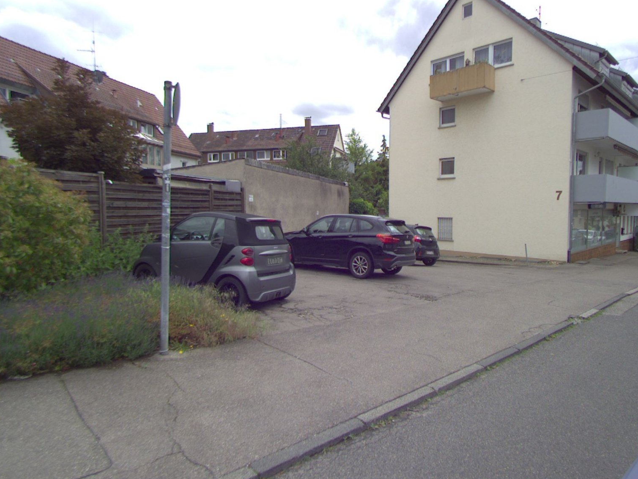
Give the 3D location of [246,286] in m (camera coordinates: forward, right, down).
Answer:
(6.40, -1.09, 0.68)

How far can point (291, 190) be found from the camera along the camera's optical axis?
56.4ft

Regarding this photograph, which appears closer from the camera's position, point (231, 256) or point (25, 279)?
point (25, 279)

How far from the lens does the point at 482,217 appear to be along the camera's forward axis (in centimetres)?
2149

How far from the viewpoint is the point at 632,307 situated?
27.0 ft

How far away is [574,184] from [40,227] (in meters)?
20.0

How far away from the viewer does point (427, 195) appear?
23.8 meters

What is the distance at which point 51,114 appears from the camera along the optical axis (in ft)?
24.5

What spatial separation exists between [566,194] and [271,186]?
43.5 ft

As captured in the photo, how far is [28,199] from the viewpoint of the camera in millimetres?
4746

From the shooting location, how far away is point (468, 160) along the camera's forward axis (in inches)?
859

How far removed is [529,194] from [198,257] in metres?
17.7

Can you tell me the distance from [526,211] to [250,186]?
1366 cm

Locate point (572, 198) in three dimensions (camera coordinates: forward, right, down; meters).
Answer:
(18.49, 11.38, -1.75)

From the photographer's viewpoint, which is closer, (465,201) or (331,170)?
(465,201)

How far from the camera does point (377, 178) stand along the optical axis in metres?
61.2

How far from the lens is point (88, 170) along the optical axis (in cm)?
847

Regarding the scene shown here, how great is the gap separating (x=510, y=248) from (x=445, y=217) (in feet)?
12.7

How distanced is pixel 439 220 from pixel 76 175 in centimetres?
1944

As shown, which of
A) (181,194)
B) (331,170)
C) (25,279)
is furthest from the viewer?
(331,170)

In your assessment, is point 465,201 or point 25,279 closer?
point 25,279

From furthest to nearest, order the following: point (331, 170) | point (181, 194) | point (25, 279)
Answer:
1. point (331, 170)
2. point (181, 194)
3. point (25, 279)

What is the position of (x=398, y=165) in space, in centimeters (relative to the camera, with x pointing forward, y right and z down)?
(2510, 479, -431)
